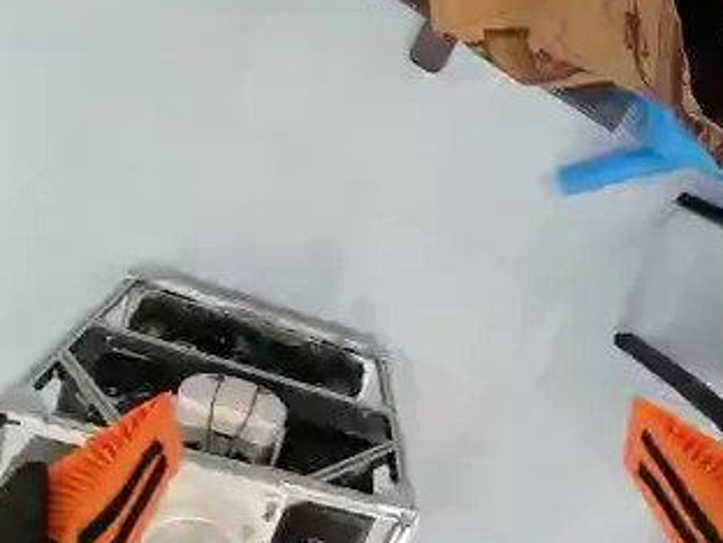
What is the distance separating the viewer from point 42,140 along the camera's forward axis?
1116mm

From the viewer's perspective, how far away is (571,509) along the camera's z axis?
58.36 inches

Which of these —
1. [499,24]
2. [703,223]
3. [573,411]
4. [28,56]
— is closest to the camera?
[499,24]

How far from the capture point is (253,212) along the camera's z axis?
1178 mm

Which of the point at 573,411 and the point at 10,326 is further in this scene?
the point at 573,411

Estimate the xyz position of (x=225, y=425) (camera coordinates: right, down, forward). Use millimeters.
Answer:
(-185, 214, 774)

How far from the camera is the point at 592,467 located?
4.729 ft

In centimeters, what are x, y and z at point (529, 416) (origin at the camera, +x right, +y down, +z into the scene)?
(43.0, 37.2, 137.6)

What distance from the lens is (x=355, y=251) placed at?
3.982 feet

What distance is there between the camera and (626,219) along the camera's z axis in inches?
47.92

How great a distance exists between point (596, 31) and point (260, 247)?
3.321 ft

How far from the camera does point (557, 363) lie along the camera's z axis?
1330mm

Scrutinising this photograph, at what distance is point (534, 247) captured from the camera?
122.7 centimetres

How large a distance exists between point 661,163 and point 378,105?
578 millimetres

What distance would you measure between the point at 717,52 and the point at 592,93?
0.329 m

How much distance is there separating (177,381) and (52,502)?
0.763 metres

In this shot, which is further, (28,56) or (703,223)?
(703,223)

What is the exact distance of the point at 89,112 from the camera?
110.2 centimetres

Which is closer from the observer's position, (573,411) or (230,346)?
(230,346)

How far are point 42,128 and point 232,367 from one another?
24.53 inches

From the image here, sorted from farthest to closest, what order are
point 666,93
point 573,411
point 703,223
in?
point 573,411
point 703,223
point 666,93

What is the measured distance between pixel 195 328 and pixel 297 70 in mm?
530

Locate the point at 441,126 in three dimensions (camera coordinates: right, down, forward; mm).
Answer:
(165, -294, 1134)
